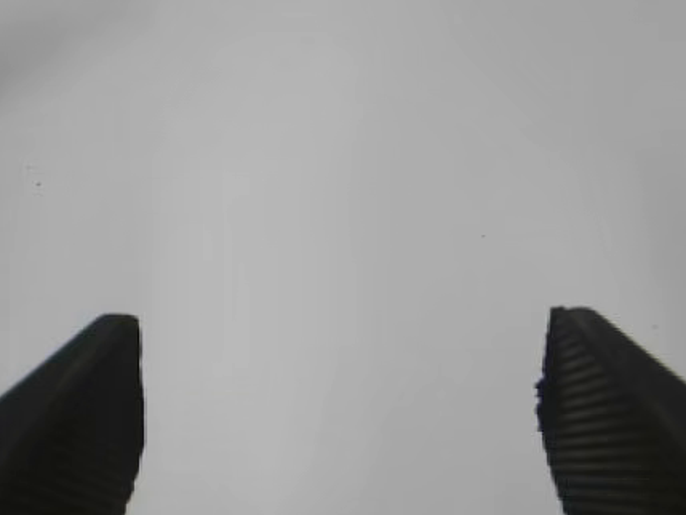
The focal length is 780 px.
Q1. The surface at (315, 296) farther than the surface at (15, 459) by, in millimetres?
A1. 322

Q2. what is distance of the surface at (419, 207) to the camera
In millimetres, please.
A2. 435

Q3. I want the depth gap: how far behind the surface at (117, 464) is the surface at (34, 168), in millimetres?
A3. 333

